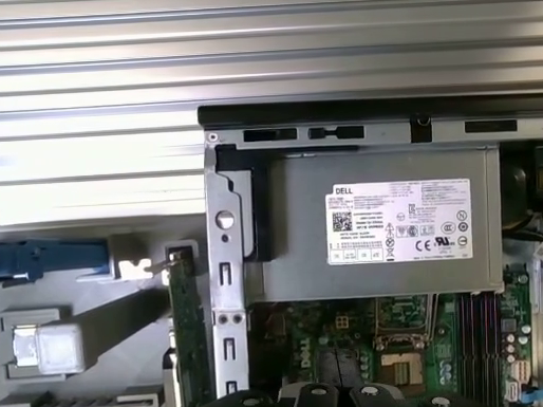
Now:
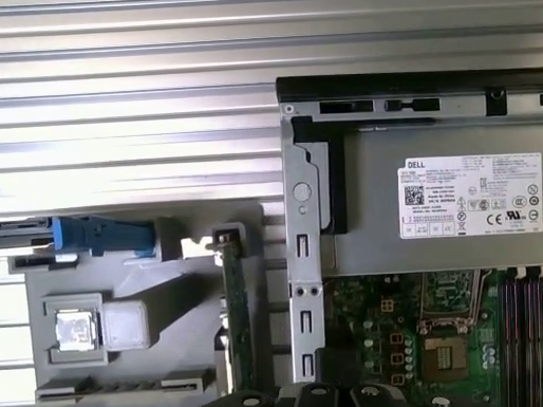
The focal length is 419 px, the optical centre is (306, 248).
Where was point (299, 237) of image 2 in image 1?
[222, 265]
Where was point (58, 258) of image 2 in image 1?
[14, 275]
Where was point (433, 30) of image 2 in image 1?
[390, 45]
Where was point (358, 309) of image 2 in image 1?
[314, 325]
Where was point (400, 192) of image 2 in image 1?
[328, 219]
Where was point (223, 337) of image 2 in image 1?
[172, 355]
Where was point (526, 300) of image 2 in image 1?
[482, 316]
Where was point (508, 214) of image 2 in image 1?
[437, 240]
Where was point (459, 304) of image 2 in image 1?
[415, 320]
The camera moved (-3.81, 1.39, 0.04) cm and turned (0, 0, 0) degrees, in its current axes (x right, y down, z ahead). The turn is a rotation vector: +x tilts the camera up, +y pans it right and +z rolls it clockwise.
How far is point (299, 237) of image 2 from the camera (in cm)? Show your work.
In image 1: (222, 265)
Lens distortion: small
Without the rotation = (222, 265) rotated by (0, 0, 0) degrees = (222, 265)
Shift in x = 222 − 299 = -77 px
Pixels from centre = 222 − 306 = -84 px
Depth = (focal length × move right − pixels from centre × move ahead) ÷ shift = (419 × (-3.81) − (-84) × 0.04) ÷ (-77) = (-1596.39 − (-3.36)) ÷ (-77) = -1593.03 ÷ (-77) = 20.7 cm
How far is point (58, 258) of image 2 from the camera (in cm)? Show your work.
In image 1: (14, 275)
Lens distortion: small
Without the rotation = (14, 275) rotated by (0, 0, 0) degrees = (14, 275)
Shift in x = 14 − 58 = -44 px
Pixels from centre = 14 − 306 = -292 px
Depth = (focal length × move right − pixels from centre × move ahead) ÷ shift = (419 × (-3.81) − (-292) × 0.04) ÷ (-44) = (-1596.39 − (-11.68)) ÷ (-44) = -1584.71 ÷ (-44) = 36.0 cm
